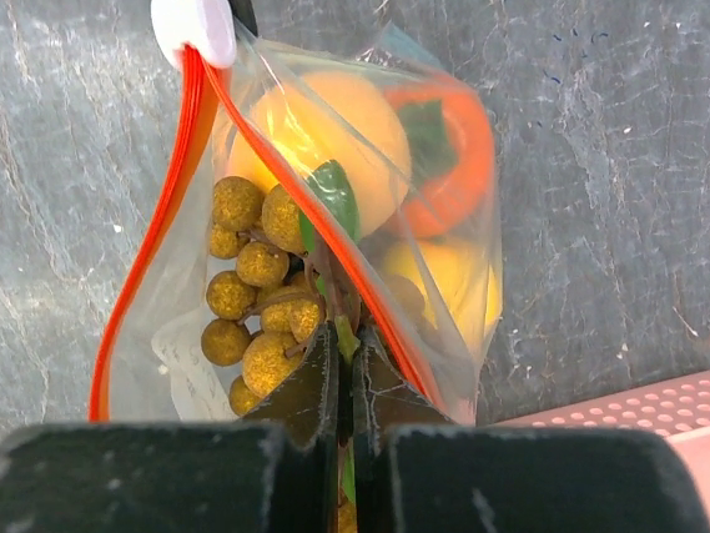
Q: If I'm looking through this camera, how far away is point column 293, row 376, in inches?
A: 4.0
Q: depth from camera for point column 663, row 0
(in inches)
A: 13.4
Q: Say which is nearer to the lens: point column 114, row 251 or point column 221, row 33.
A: point column 221, row 33
